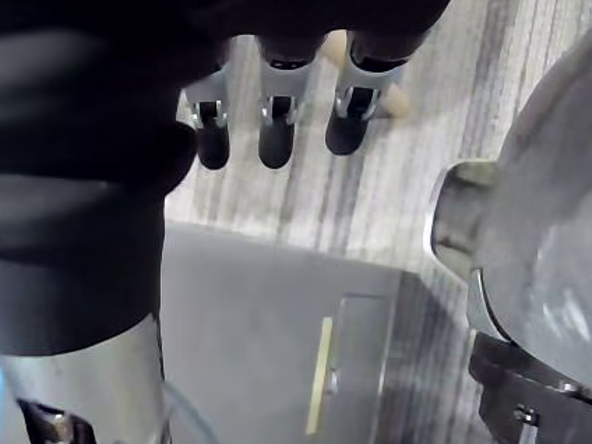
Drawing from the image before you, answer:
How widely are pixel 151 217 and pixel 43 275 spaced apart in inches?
0.68

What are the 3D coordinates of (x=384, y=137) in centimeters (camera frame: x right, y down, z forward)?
(9.3, -9.0, 48.6)

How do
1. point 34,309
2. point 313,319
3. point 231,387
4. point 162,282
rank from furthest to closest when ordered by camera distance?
point 313,319 → point 231,387 → point 162,282 → point 34,309

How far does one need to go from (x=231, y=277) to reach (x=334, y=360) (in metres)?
0.148

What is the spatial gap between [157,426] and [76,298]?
0.130 feet

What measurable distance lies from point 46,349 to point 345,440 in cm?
37.2

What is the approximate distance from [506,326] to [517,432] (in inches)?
1.16

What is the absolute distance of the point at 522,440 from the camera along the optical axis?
0.123m

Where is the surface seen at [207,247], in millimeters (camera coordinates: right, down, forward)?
(-51, 14, 236)

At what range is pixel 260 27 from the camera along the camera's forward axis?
0.207ft

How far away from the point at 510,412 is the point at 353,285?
0.807ft

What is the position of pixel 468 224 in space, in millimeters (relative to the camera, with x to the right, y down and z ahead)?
(59, 1, 159)

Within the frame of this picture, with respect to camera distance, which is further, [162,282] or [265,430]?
[265,430]

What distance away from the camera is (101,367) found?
66 mm

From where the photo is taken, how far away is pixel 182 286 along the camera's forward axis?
0.724ft

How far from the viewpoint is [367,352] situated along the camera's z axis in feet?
1.320

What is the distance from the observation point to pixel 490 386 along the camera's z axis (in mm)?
134

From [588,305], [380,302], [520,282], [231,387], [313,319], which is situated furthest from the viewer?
[380,302]

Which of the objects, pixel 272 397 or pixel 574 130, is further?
pixel 272 397

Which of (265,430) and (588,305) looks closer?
(588,305)

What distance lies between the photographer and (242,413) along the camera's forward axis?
264 mm

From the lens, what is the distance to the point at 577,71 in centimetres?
11.3

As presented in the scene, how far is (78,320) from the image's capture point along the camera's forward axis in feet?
0.196
